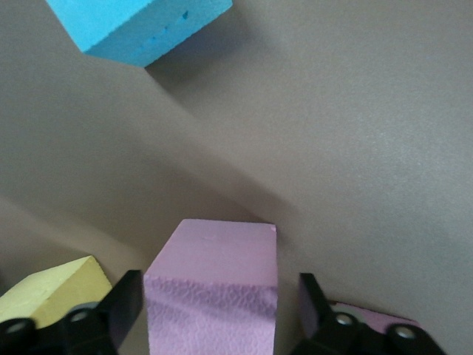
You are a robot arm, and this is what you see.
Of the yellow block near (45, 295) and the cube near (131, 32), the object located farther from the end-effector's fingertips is the cube.
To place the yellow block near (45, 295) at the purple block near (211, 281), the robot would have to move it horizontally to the right in the image.
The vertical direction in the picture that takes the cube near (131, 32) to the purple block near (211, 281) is down.
